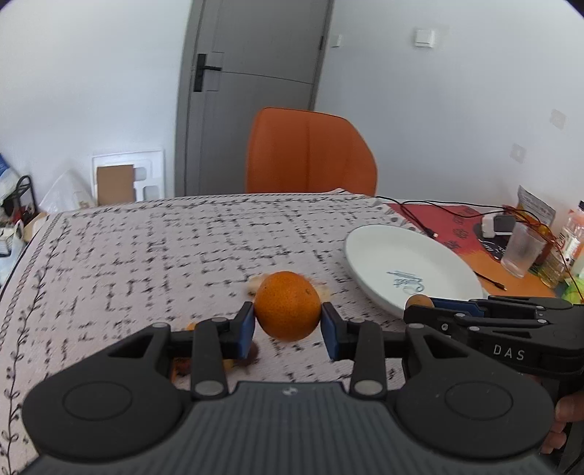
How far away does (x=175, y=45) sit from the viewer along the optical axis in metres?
1.12

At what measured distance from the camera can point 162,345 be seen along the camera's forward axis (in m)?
0.08

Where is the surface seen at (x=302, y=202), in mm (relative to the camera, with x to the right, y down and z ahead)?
(24, -80, 523)

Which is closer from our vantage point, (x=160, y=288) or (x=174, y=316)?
(x=174, y=316)

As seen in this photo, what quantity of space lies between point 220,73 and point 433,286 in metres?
1.56

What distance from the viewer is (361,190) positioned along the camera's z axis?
877mm

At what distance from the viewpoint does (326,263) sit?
1.180 feet

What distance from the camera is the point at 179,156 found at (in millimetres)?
1488

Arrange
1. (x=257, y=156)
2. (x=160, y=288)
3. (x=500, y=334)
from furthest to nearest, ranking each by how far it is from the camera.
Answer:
1. (x=257, y=156)
2. (x=160, y=288)
3. (x=500, y=334)

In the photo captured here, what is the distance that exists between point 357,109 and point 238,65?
748 mm

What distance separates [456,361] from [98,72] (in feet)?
5.77

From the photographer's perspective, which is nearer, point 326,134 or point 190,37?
point 326,134

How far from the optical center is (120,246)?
31.4 centimetres

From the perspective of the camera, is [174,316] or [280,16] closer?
[174,316]

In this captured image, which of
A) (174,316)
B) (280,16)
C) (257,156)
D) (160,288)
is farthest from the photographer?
(280,16)

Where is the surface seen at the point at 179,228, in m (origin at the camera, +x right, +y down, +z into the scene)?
(-0.161, -0.023, 0.375)

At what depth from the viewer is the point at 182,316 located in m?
0.24

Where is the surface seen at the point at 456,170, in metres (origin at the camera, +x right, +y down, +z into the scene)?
(0.628, -0.279, 0.859)

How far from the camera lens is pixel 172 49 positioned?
3.690 feet

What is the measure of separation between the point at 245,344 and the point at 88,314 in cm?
21.6

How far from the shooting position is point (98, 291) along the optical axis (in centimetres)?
24.0

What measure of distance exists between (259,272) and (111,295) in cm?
17.3

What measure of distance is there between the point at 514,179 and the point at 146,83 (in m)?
1.77
